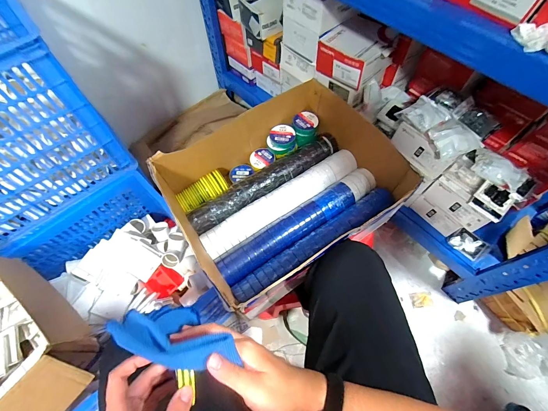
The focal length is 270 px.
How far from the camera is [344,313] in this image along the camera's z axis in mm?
380

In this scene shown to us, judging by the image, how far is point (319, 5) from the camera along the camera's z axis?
750 mm

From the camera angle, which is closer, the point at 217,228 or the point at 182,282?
the point at 217,228

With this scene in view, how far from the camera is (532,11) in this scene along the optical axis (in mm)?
448

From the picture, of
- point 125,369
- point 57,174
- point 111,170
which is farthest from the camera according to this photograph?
point 111,170

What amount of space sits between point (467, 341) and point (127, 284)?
1.154 meters

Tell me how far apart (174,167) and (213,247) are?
19.4cm

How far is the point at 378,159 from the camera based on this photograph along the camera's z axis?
1.997ft

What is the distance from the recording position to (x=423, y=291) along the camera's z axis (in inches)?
41.14

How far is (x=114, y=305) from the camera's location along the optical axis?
82.9cm

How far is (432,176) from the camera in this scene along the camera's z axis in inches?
31.94

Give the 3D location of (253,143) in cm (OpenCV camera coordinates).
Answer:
(-5.4, -16.3, 71.5)

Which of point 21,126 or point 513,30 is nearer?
point 513,30

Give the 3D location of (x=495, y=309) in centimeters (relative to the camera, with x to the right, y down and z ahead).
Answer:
(77.0, 36.2, 94.5)

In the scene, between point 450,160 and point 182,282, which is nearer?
point 450,160

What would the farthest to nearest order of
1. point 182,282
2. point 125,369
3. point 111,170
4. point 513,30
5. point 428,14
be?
1. point 182,282
2. point 111,170
3. point 428,14
4. point 513,30
5. point 125,369

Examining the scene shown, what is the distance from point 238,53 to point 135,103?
1.601 feet

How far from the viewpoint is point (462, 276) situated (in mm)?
902

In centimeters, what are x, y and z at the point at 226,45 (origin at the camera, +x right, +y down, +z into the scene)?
(-20.2, -68.4, 116.2)

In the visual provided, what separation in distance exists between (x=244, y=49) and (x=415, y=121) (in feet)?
2.444

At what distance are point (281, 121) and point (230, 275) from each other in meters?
0.405

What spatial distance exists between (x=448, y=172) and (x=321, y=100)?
45.2 cm

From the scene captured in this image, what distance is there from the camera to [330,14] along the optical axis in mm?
793
